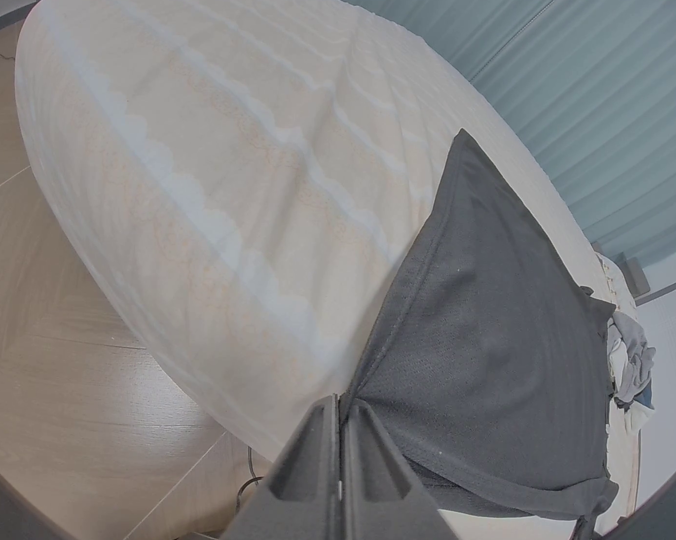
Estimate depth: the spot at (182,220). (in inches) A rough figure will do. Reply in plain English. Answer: The z-distance from the camera to the spot at (182,220) is 4 inches.
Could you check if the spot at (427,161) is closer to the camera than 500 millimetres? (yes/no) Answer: Yes.
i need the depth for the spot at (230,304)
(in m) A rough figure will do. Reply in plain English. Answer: The spot at (230,304) has a depth from the camera of 0.11 metres.
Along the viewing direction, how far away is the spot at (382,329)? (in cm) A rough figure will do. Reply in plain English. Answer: The estimated depth of the spot at (382,329) from the camera is 12 centimetres.
